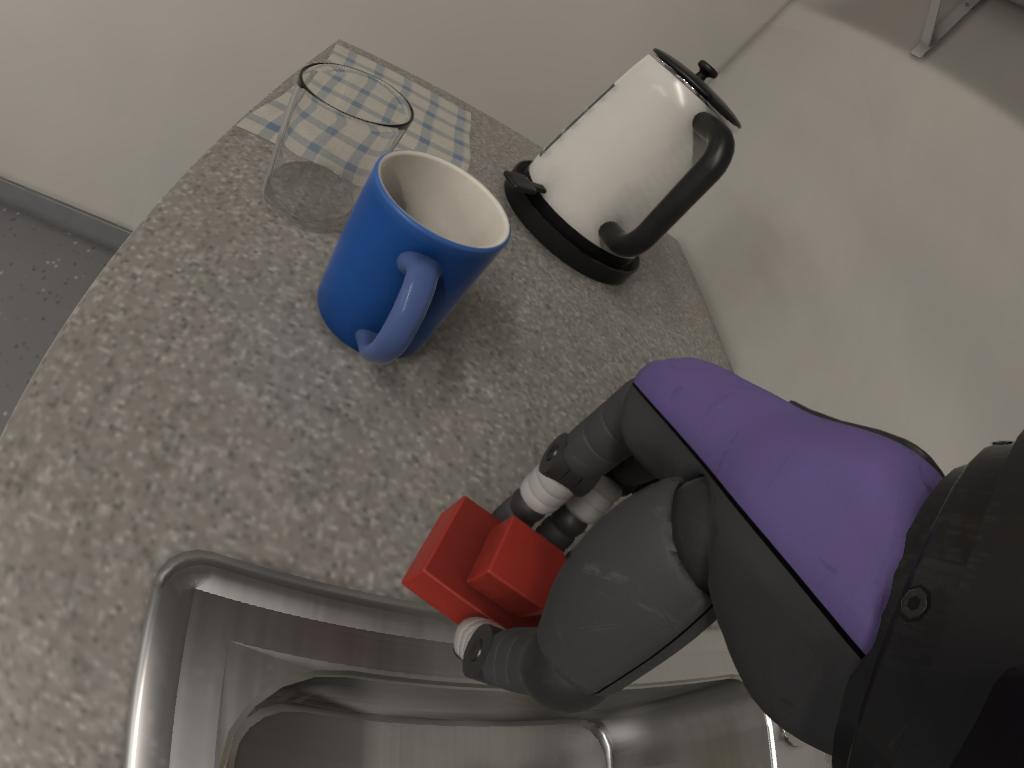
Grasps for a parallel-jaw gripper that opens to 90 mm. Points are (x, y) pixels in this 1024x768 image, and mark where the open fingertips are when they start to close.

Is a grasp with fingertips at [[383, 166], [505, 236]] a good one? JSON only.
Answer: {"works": false, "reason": "slips"}

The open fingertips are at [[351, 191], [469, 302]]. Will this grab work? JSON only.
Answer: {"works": true}

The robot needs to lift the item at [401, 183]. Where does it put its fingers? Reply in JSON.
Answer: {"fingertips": [[345, 194], [470, 302]]}

